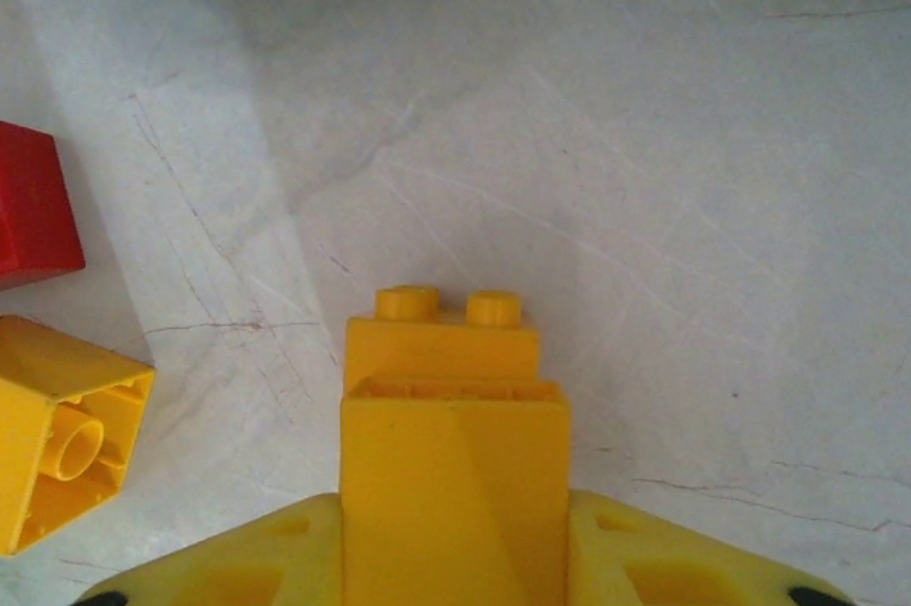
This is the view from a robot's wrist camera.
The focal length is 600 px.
distance, fingertips to the red brick seen at (14, 207): 0.107 metres.
